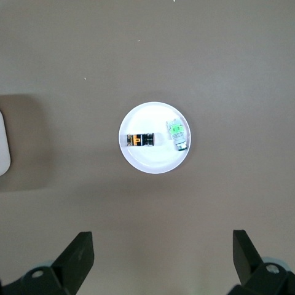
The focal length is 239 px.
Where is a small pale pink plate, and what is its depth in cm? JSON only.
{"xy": [155, 163], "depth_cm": 62.9}
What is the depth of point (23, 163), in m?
0.64
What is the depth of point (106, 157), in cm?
63.2
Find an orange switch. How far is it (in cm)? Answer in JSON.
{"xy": [140, 140], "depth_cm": 59.1}
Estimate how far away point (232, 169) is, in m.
0.63
